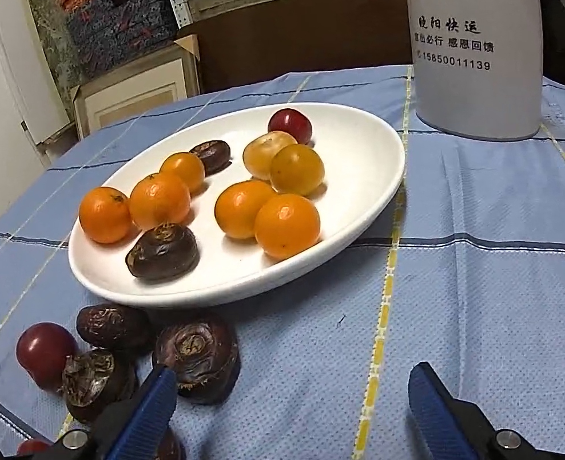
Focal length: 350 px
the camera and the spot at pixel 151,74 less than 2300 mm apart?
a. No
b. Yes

b

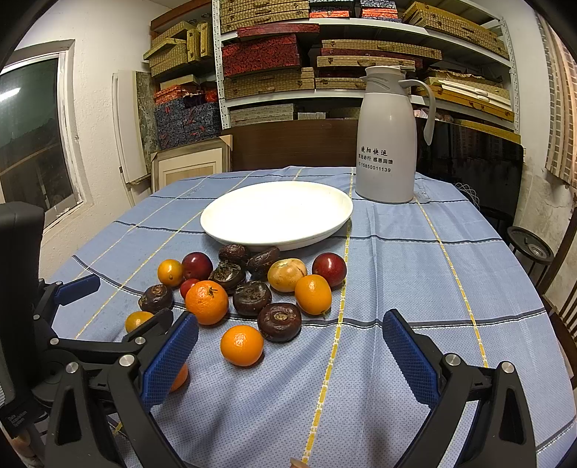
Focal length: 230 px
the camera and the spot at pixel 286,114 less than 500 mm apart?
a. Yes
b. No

b

